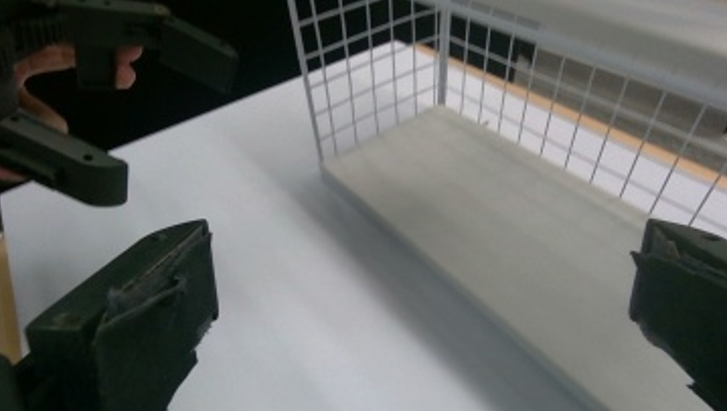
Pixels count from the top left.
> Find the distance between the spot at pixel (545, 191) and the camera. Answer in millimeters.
About 350 mm.
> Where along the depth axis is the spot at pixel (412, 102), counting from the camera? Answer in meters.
About 0.490 m.
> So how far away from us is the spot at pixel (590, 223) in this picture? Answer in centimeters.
About 32.0 cm.
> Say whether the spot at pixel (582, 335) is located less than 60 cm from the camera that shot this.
Yes.
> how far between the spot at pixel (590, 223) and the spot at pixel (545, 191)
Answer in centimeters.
About 4.5 cm.
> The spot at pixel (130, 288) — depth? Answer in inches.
About 2.5 in.
